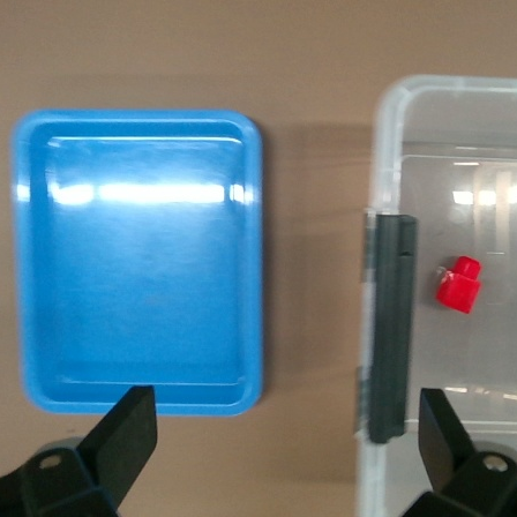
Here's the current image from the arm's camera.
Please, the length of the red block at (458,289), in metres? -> 0.055 metres
